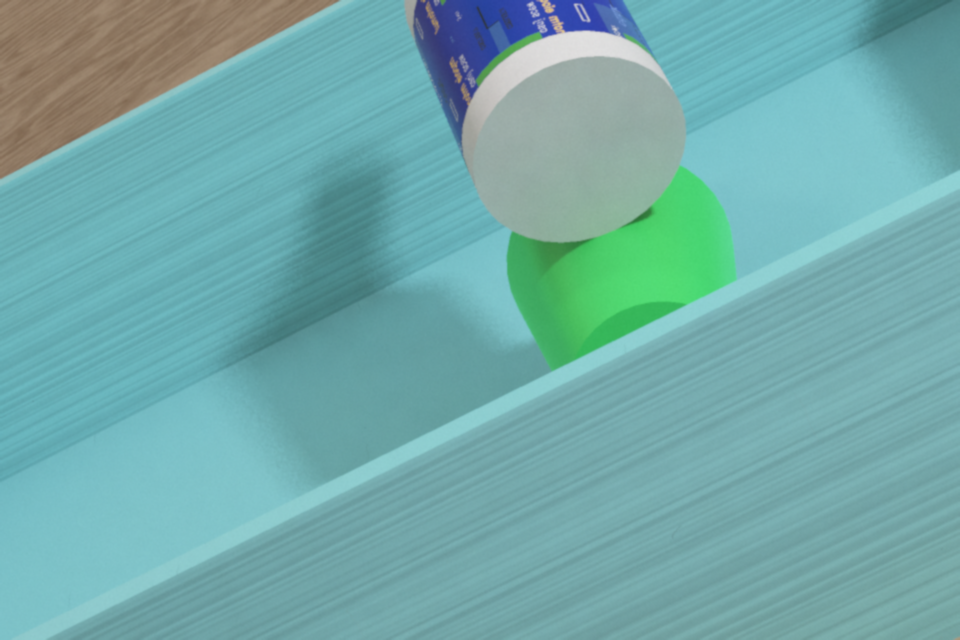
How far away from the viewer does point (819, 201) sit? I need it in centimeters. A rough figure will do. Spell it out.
Eighty-nine centimetres.
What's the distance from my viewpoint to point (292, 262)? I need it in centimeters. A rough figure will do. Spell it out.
One hundred one centimetres.
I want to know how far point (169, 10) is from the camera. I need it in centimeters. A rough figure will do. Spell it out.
Four hundred six centimetres.
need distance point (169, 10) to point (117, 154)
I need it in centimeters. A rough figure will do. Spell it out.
Three hundred thirteen centimetres.
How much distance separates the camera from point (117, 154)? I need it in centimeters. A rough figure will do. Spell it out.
Ninety-eight centimetres.
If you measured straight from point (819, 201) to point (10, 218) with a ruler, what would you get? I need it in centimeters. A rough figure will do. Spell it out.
Thirty-four centimetres.
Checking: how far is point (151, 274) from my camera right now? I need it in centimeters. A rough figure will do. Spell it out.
One hundred one centimetres.
